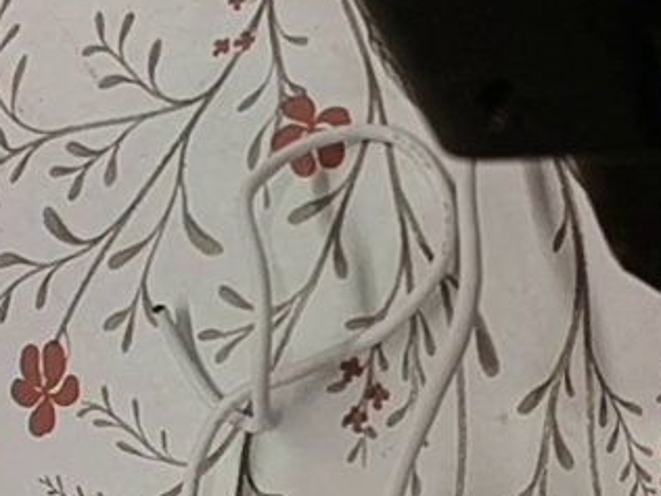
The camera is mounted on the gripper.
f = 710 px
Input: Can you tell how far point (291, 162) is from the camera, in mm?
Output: 129 millimetres
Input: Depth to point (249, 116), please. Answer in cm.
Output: 13.2 centimetres
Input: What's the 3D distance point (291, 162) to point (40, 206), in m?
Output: 0.056 metres
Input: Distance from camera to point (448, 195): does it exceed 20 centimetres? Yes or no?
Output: no
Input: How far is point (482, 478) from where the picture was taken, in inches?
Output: 4.4 inches
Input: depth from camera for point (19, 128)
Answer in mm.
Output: 147 millimetres
